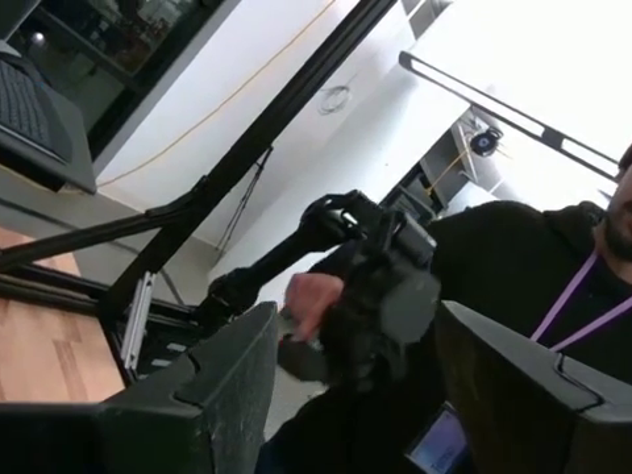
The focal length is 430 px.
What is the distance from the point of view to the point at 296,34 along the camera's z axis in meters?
3.009

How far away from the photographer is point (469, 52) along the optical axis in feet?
9.598

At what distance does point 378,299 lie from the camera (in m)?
0.346

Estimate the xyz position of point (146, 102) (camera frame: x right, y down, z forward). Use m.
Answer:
(-1.157, -0.920, 2.885)

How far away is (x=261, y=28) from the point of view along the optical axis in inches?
114.69

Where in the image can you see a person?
(620,265)

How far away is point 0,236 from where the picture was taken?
63.8 cm

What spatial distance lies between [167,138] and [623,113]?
2.736 meters

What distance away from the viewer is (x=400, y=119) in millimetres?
3101

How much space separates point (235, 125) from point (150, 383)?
3216 mm

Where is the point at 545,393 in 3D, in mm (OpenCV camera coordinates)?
(32, 22, 60)

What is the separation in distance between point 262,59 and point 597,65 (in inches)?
81.17

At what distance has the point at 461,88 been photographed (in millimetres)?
2668

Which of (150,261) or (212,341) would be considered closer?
(212,341)

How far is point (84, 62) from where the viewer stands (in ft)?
9.436

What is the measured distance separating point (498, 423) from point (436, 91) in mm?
3301

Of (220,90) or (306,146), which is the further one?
(306,146)

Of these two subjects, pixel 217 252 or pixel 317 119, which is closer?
pixel 317 119
